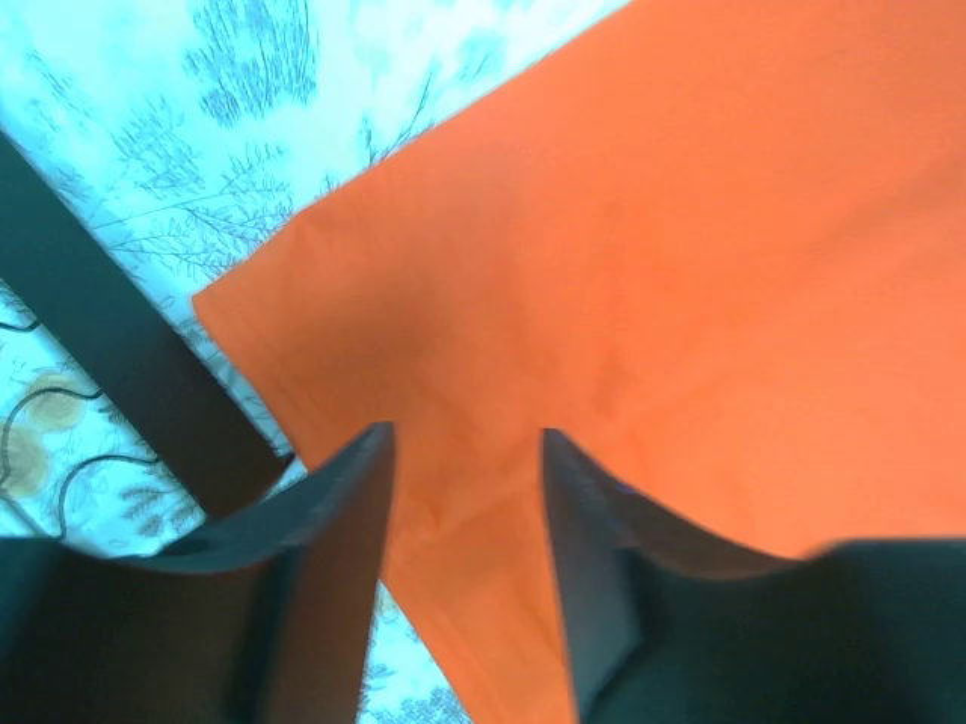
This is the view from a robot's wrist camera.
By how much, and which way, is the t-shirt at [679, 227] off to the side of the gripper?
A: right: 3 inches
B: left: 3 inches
A
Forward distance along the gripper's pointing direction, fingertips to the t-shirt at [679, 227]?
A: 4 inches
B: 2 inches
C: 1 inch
A
